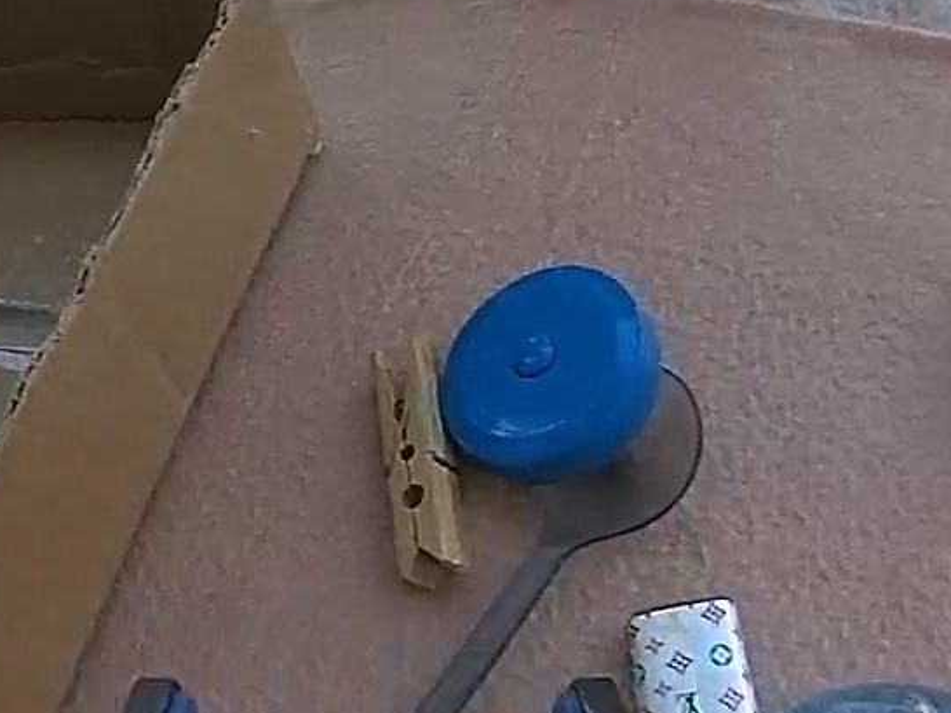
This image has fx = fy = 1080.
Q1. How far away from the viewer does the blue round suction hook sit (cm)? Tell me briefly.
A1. Estimated at 22.6 cm.

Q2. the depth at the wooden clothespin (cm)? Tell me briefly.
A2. Somewhere near 23.8 cm.

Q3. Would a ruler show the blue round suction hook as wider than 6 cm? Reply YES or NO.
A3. NO

